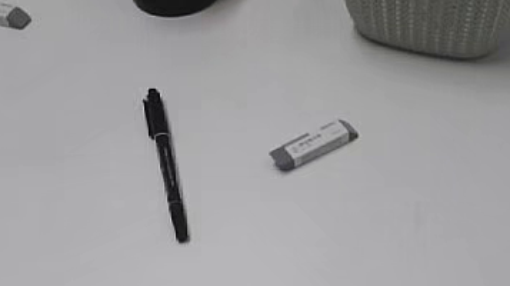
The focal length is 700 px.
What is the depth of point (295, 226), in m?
0.441
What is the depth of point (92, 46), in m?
0.556
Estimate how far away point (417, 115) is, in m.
0.499
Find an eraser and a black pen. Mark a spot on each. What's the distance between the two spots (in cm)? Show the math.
Eraser: pixel (336, 133), depth ≈ 47.8 cm
Black pen: pixel (159, 133), depth ≈ 48.4 cm
Offset in the image plane ≈ 12.2 cm
Depth offset = 48.4 − 47.8 = 0.6 cm
Distance = √(offset in the image plane² + depth offset²) = √(12.2² + 0.6²) = 12.2 cm
